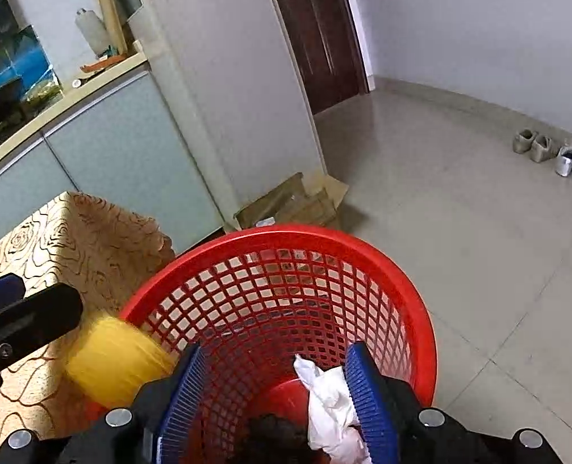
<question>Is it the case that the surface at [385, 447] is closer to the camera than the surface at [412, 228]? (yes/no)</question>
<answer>yes</answer>
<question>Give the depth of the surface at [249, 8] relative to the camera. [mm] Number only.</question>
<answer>760</answer>
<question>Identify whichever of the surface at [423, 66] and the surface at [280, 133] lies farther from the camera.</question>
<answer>surface at [423, 66]</answer>
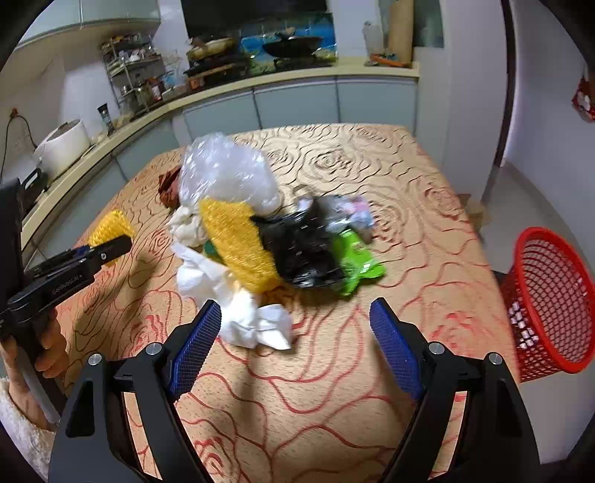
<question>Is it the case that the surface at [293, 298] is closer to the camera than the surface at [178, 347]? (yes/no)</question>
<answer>no</answer>
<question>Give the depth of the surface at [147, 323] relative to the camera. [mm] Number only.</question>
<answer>174</answer>
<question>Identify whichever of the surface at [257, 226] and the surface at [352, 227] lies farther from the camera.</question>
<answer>surface at [352, 227]</answer>
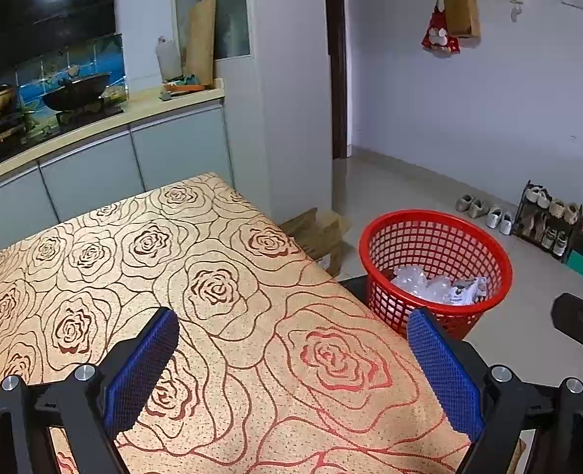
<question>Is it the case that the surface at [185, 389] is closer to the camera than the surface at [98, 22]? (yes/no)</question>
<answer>yes</answer>
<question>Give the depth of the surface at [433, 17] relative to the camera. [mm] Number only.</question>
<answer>1364</answer>
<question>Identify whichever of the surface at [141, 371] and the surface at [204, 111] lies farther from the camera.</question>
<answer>surface at [204, 111]</answer>
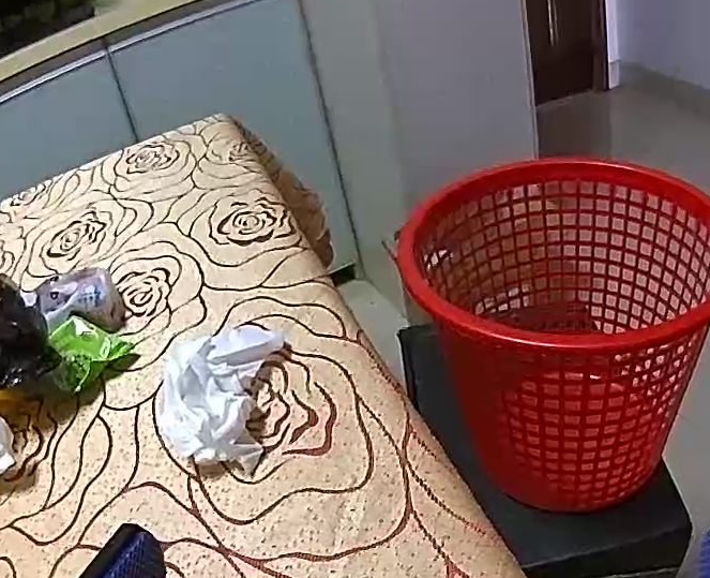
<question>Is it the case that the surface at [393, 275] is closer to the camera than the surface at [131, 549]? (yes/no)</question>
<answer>no</answer>
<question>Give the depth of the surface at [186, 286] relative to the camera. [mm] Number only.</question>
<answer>401</answer>
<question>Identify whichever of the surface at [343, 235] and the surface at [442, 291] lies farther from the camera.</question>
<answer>surface at [343, 235]</answer>
